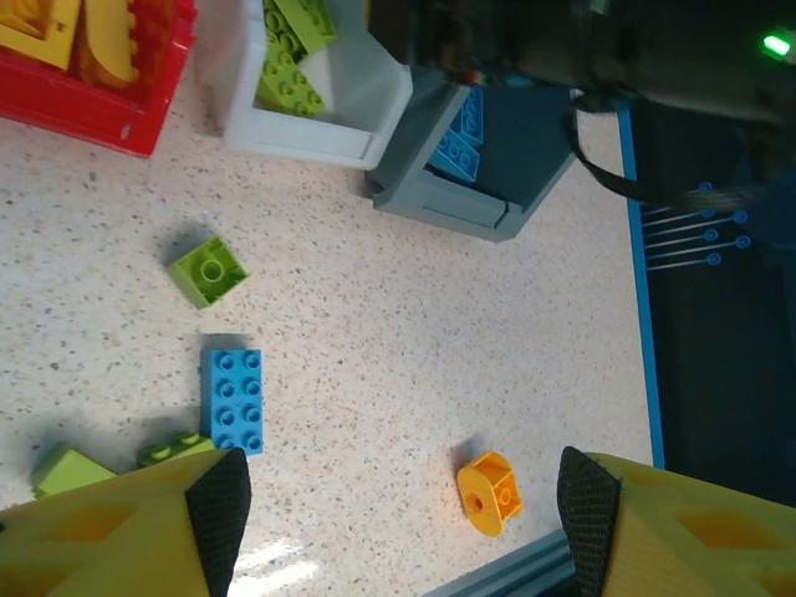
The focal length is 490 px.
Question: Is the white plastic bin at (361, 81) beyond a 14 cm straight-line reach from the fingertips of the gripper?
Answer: Yes

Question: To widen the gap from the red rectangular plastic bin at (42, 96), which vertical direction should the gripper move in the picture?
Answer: down

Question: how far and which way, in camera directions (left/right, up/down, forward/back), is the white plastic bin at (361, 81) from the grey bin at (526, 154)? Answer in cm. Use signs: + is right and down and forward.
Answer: -14.5, -3.2, -7.9

